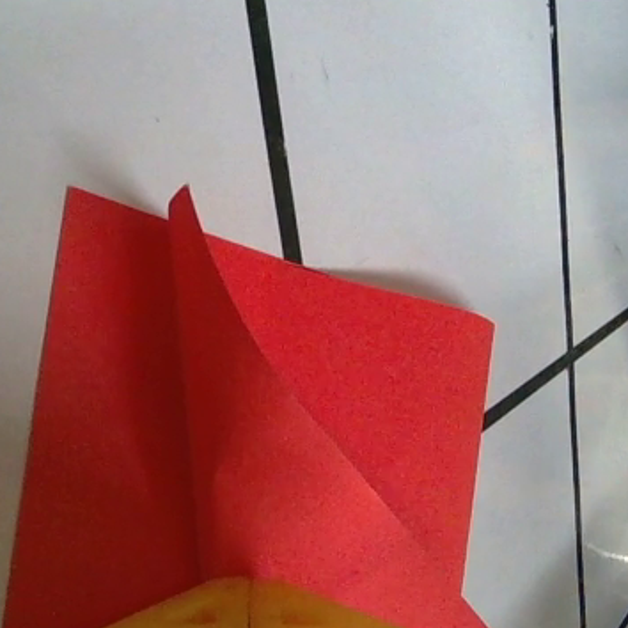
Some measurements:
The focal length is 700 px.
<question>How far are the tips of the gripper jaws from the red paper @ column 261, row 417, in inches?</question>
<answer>roughly 1.1 inches</answer>
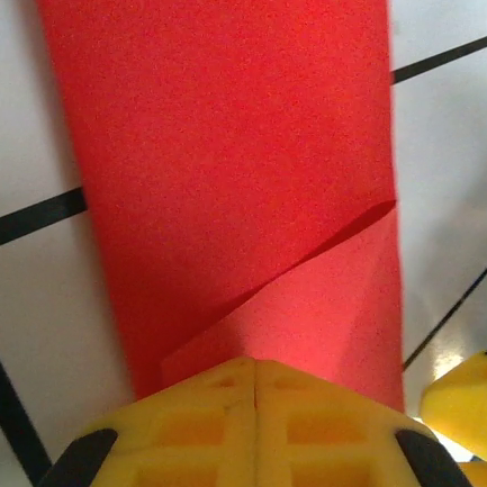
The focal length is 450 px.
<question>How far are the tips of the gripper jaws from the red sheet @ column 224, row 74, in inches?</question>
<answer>roughly 2.5 inches</answer>
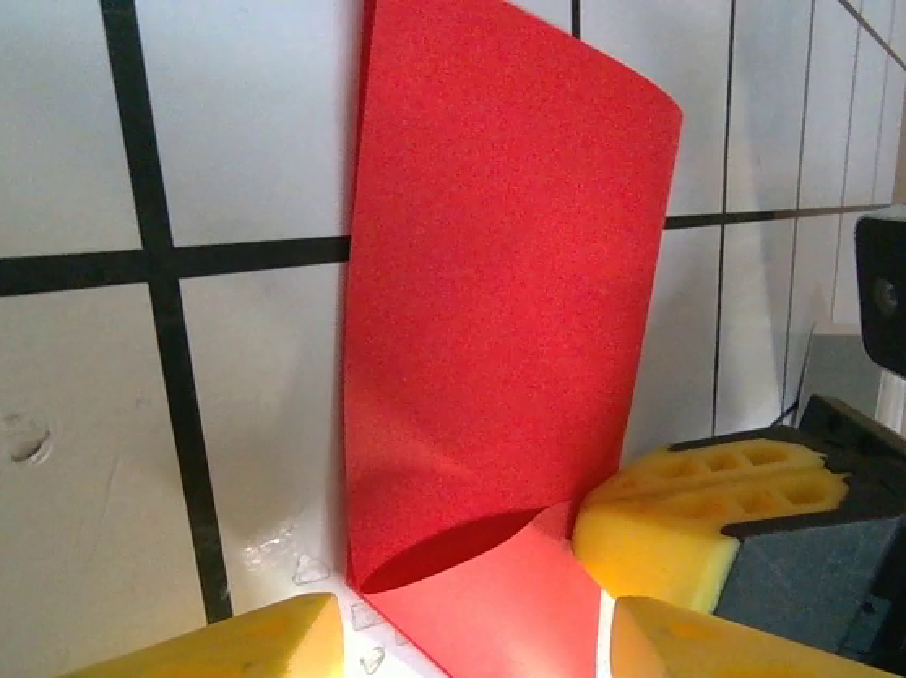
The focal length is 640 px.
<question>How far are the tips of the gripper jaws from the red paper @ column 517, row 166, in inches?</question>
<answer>roughly 3.4 inches</answer>
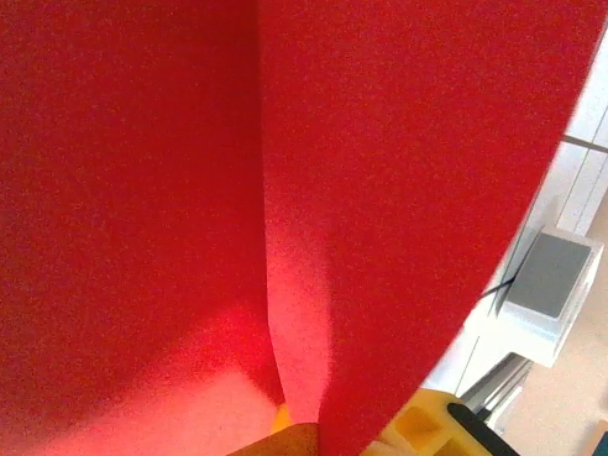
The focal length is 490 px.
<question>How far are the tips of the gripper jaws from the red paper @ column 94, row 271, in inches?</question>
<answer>roughly 2.0 inches</answer>
